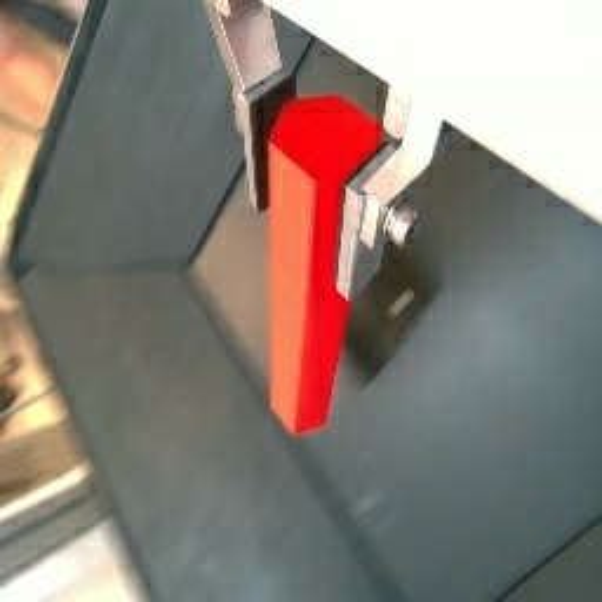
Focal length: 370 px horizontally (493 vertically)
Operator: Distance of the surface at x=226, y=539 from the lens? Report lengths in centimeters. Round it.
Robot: 42 centimeters.
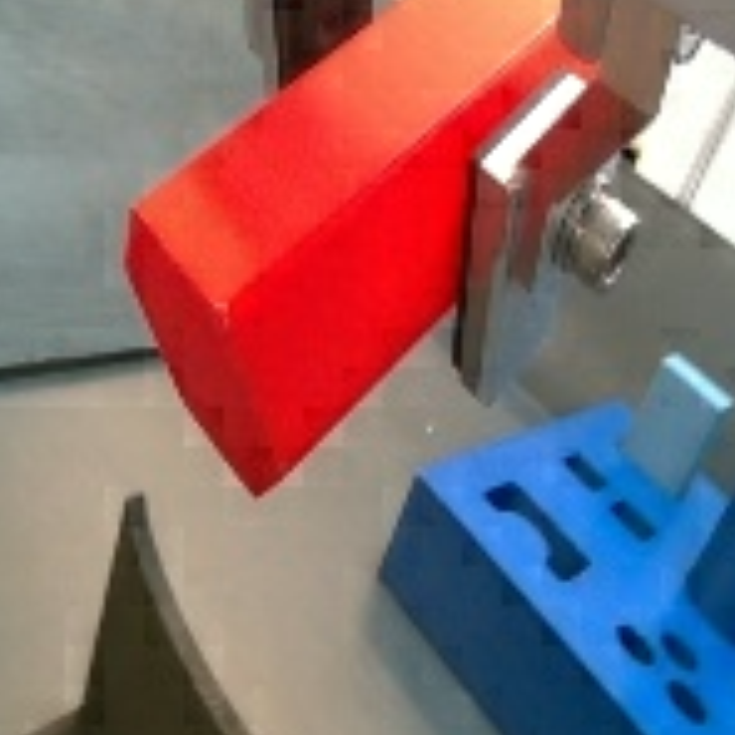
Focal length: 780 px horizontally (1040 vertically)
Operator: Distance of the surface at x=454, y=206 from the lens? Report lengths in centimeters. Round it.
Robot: 12 centimeters.
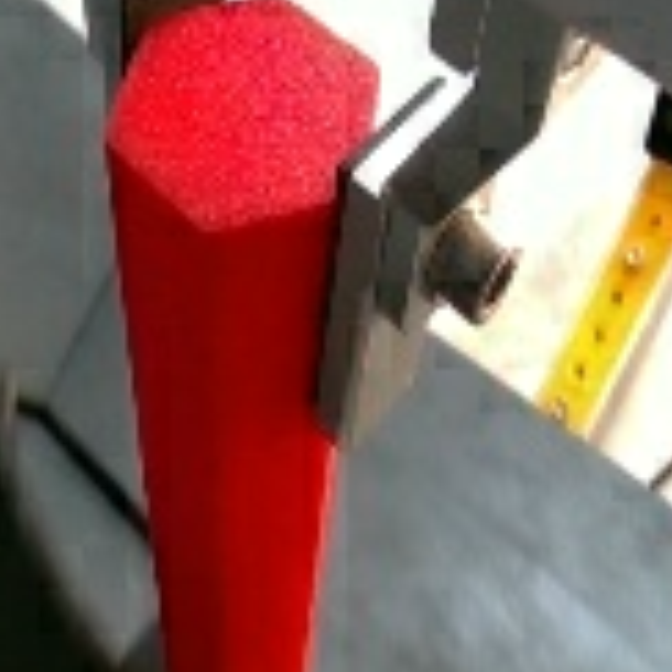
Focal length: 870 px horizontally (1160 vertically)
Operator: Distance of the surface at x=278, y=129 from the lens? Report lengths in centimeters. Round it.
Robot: 12 centimeters.
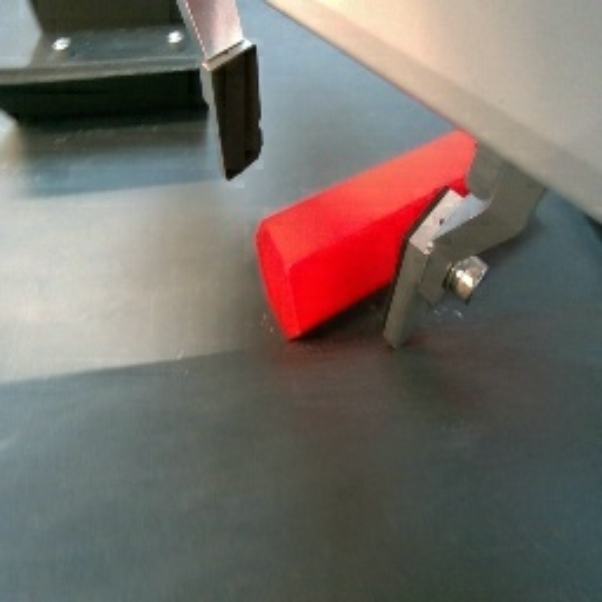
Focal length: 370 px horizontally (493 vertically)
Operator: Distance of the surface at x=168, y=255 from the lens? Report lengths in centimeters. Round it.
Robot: 18 centimeters.
